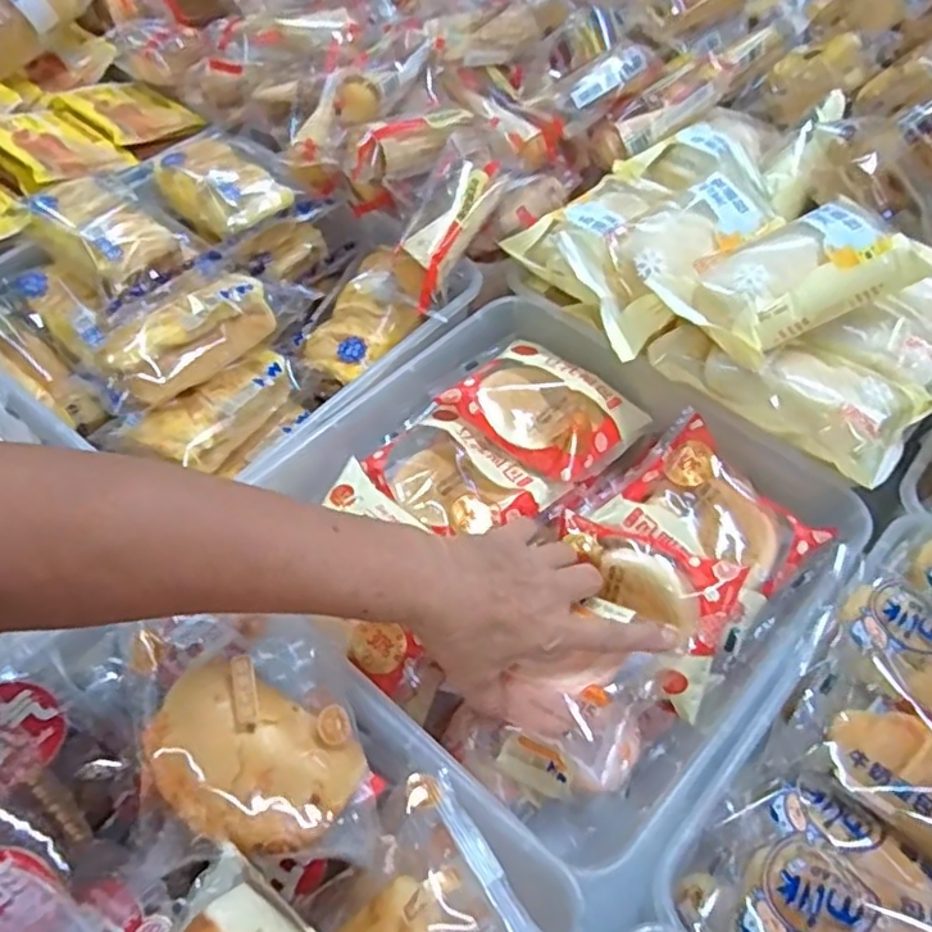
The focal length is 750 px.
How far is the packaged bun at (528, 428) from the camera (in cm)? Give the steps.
Endpoints: (474, 370), (598, 474)
Real size ≈ 10.3 cm
Apparent size = √((598 - 474)² + (474 - 370)²) = 162 px
Depth = focal length × real size / apparent size = 750 × 10.3 / 162 = 47.7 cm
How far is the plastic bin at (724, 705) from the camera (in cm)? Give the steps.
Endpoints: (360, 392), (690, 814)
Real size ≈ 32.9 cm
Apparent size = √((690 - 360)² + (814 - 392)²) = 536 px
Depth = focal length × real size / apparent size = 750 × 32.9 / 536 = 46.0 cm
